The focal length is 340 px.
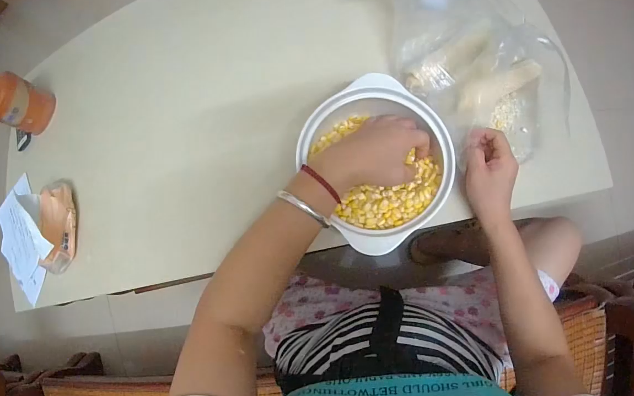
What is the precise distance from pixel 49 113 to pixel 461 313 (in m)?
0.89

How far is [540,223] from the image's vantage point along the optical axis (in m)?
0.53

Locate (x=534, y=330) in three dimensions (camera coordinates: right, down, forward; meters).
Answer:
(0.255, 0.146, 0.311)

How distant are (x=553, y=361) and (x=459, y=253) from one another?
1.861ft

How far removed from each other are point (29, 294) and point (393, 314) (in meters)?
0.71

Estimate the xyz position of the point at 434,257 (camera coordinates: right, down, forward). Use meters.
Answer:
(0.318, 0.156, 0.868)

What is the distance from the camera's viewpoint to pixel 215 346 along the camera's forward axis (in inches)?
10.45

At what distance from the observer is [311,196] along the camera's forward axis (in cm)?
34.0

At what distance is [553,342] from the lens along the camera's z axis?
29.7cm

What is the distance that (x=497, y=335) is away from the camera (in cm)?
42.9

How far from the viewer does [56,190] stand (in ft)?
1.48

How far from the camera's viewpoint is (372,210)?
36.7cm

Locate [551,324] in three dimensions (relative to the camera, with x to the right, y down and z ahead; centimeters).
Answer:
(27.6, 13.8, 30.5)

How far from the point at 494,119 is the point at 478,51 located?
0.332 feet

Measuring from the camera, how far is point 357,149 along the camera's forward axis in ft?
1.10

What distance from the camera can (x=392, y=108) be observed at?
0.42 m

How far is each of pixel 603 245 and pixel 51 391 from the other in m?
1.86
